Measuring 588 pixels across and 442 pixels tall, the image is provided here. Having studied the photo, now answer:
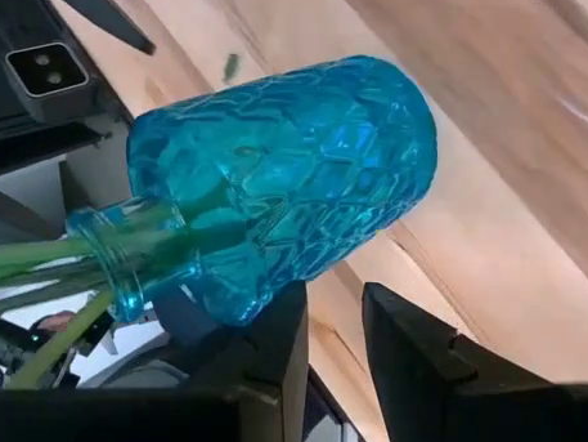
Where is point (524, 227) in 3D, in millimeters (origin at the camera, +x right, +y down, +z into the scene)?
(76, 2, 136)

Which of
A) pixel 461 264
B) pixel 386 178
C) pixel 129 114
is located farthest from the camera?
pixel 129 114

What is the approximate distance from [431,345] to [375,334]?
23 mm

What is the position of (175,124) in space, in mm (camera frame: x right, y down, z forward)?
(-30, -25, 107)

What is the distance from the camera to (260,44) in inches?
7.45

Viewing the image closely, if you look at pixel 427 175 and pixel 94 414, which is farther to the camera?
pixel 427 175

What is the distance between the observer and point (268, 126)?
0.111 m

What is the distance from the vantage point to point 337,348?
9.60 inches

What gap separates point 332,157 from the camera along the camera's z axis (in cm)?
11.6

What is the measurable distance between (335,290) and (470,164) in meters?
0.108

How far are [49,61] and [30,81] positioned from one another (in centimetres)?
2.4

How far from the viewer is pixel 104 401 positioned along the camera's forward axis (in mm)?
35

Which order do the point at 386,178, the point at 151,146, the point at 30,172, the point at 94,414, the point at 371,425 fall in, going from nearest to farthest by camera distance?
the point at 94,414, the point at 151,146, the point at 386,178, the point at 371,425, the point at 30,172

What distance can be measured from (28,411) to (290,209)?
0.079m

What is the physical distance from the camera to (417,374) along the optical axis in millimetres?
68

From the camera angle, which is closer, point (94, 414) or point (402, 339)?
point (94, 414)

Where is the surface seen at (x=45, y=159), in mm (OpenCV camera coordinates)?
(-1531, -381, 2583)

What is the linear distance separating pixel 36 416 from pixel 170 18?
0.238 m

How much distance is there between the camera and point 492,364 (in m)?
0.062

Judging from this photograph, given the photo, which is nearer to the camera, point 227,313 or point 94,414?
point 94,414

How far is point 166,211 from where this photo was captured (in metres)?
0.102

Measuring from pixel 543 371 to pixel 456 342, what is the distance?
0.111m

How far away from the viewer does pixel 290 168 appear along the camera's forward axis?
109mm
